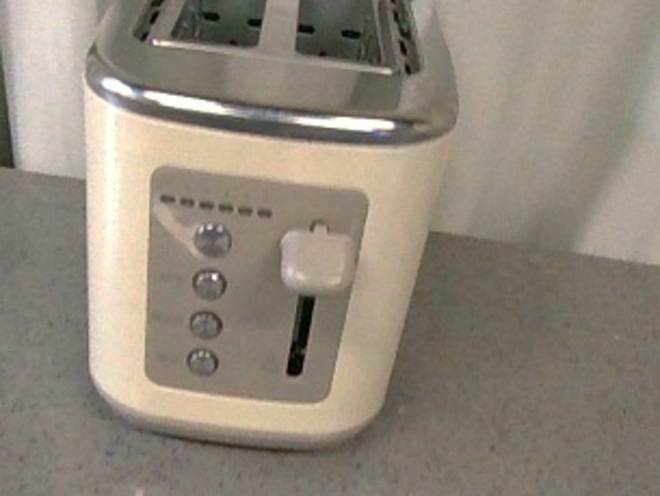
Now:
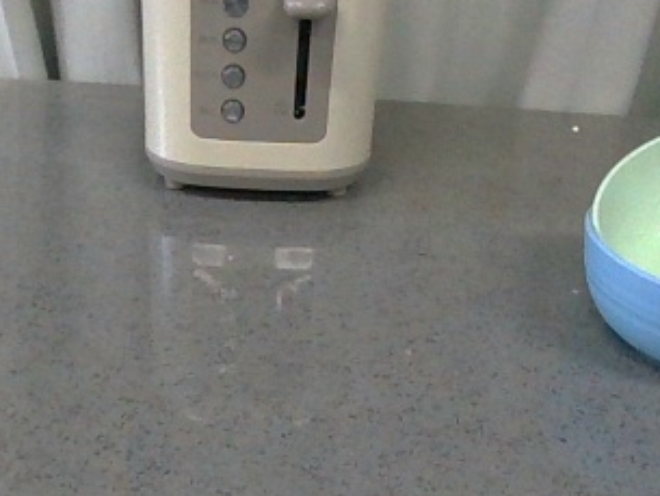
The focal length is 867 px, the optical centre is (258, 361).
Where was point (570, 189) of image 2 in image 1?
[639, 433]
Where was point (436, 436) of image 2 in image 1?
out of view
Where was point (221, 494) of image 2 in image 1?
out of view
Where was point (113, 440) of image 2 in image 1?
out of view
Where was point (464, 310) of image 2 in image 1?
out of view
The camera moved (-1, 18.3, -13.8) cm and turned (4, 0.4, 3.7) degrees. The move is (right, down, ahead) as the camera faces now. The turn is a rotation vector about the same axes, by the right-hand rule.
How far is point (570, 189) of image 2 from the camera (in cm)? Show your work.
Same point in image 1: (639, 433)
Lens distortion: small
With the camera's turn undone = (639, 433) rotated by (-4, -0.4, -3.7) degrees = (640, 469)
Shift in y = 469 − 189 = 280 px
Pixels from centre = 469 − 361 = 108 px
Depth = (focal length × move down − pixels from centre × move ahead) ÷ shift = (867 × 18.3 − 108 × (-13.8)) ÷ 280 = (15866.1 − (-1490.4)) ÷ 280 = 17356.5 ÷ 280 = 62.0 cm
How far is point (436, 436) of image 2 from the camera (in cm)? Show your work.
Same point in image 1: out of view, so can't triangulate
Depth ≈ 36.5 cm
